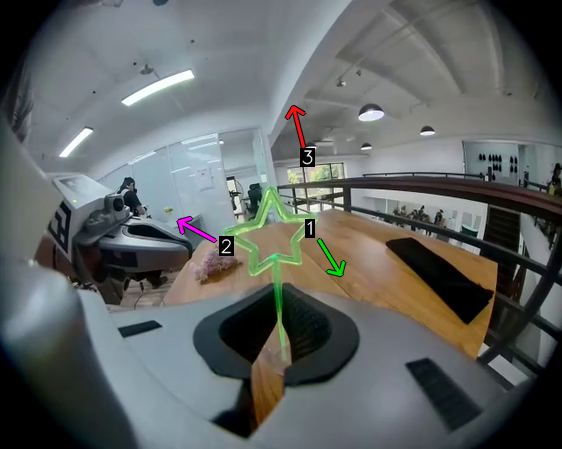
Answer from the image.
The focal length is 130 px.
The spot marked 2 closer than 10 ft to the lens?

Yes.

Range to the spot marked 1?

Around 1.1 ft.

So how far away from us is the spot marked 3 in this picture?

Around 5.1 ft.

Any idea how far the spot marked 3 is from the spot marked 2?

Around 8.7 ft.

